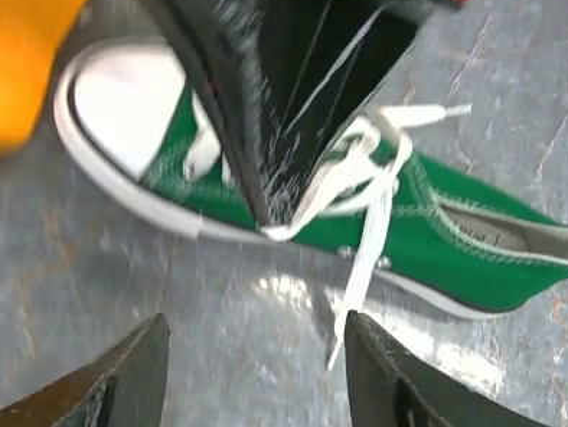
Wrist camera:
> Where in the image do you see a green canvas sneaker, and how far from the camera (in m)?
(456,234), 0.255 meters
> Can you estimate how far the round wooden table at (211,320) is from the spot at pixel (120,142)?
I don't see any round wooden table in this image.
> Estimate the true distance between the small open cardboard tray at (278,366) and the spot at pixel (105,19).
This photo doesn't show any small open cardboard tray.
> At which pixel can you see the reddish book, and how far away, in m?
The camera can't see the reddish book from here.
